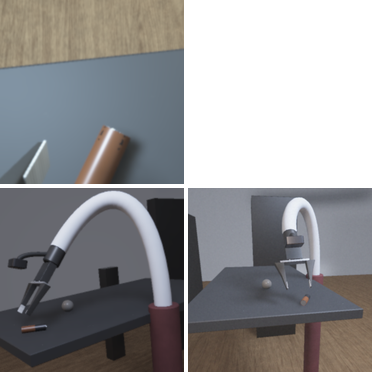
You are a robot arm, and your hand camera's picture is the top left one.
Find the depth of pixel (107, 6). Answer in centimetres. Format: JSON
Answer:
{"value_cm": 124.9}
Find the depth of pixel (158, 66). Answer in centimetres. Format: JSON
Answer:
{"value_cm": 17.6}
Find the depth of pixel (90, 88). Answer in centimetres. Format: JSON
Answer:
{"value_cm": 18.4}
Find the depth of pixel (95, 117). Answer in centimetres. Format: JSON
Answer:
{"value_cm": 17.8}
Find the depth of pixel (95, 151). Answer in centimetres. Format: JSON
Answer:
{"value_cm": 15.5}
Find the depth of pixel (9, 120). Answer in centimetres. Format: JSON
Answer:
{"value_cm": 19.2}
